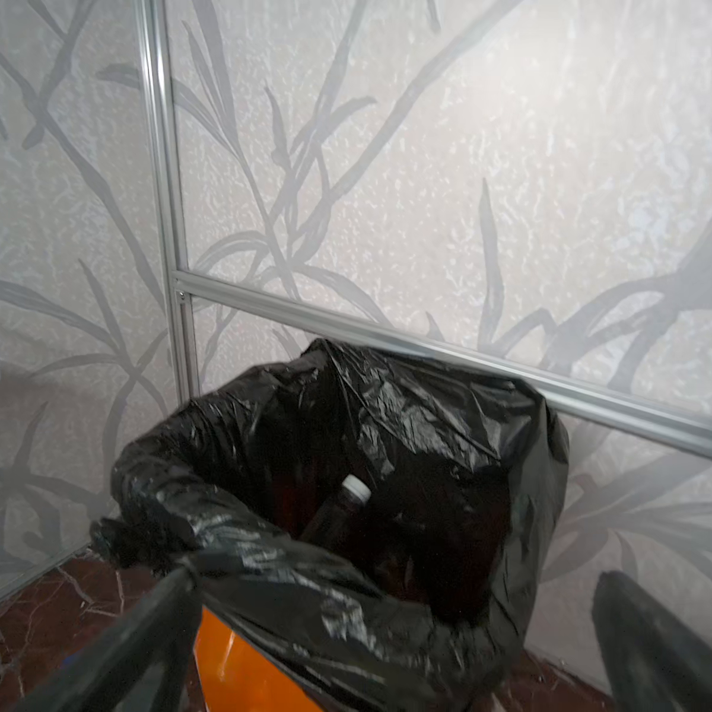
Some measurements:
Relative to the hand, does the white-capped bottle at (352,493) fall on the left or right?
My answer: left.

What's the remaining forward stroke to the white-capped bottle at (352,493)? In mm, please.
About 325 millimetres.

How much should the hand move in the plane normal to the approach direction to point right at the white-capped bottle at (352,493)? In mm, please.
It's 46 millimetres left and 288 millimetres down in the gripper's frame.

